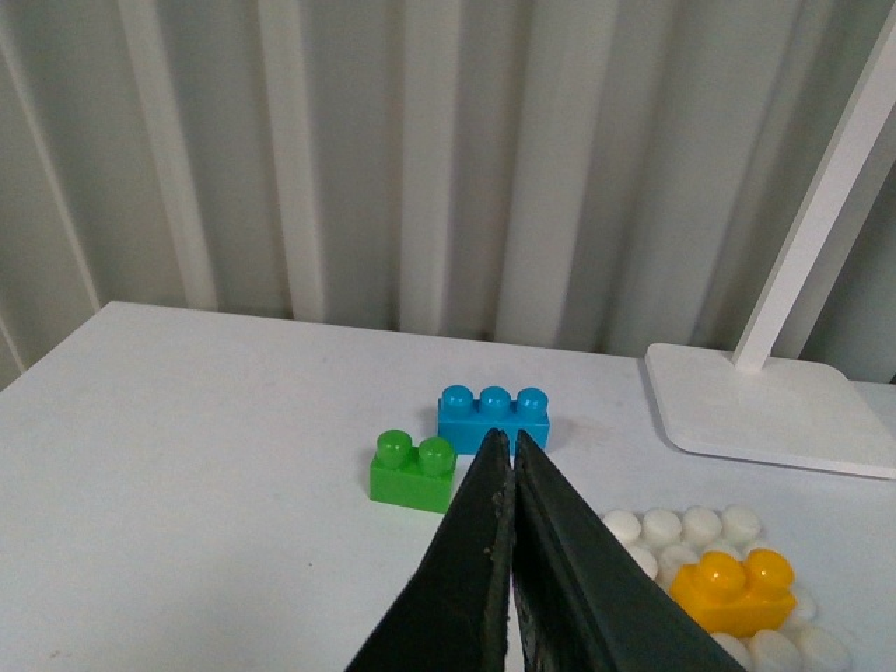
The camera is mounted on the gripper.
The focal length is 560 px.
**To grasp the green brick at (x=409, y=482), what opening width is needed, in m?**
0.063 m

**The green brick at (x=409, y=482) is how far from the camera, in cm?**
42.3 cm

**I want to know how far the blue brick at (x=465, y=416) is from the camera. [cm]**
47.1 cm

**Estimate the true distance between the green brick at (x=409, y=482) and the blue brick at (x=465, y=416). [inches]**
3.1 in

